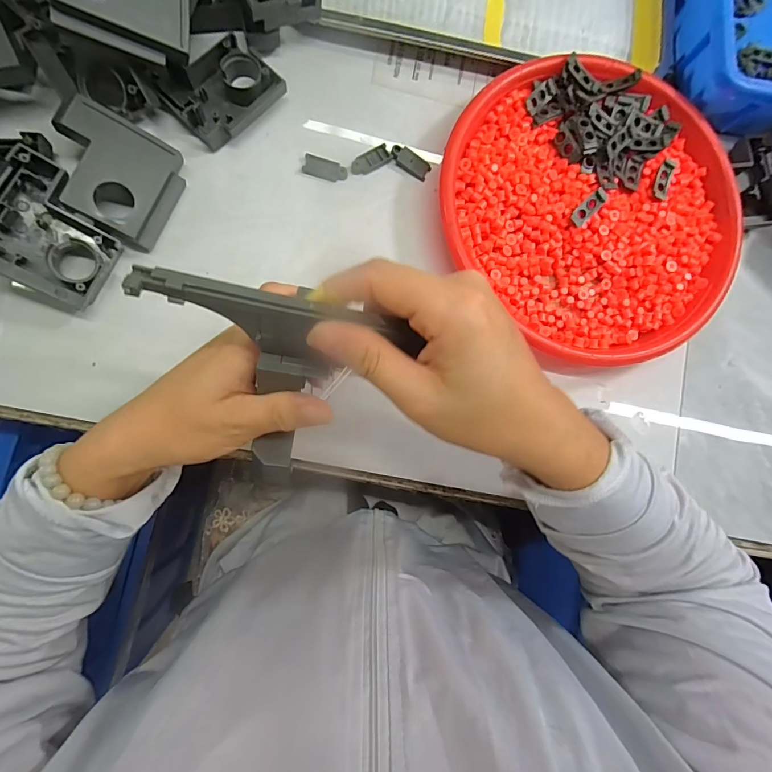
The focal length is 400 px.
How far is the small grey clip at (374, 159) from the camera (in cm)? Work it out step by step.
Opposite edges: (351, 173), (390, 151)
Physical span ~ 3.7 cm
Apparent span = sqrt((390 - 351)**2 + (173 - 151)**2) = 45 px
Distance from the camera = focal length * physical span / apparent span = 400 * 3.7 / 45 = 32.9 cm
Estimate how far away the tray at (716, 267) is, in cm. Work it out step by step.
Opposite edges: (590, 54), (590, 369)
Physical span ~ 26.2 cm
Apparent span = 369 - 54 = 315 px
Distance from the camera = focal length * physical span / apparent span = 400 * 26.2 / 315 = 33.3 cm
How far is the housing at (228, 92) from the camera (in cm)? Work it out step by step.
Opposite edges: (256, 54), (184, 126)
Physical span ~ 7.9 cm
Apparent span = sqrt((256 - 184)**2 + (126 - 54)**2) = 102 px
Distance from the camera = focal length * physical span / apparent span = 400 * 7.9 / 102 = 31.0 cm
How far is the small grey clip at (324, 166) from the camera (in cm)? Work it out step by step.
Opposite edges: (303, 162), (347, 176)
Physical span ~ 3.8 cm
Apparent span = sqrt((347 - 303)**2 + (176 - 162)**2) = 46 px
Distance from the camera = focal length * physical span / apparent span = 400 * 3.8 / 46 = 33.0 cm
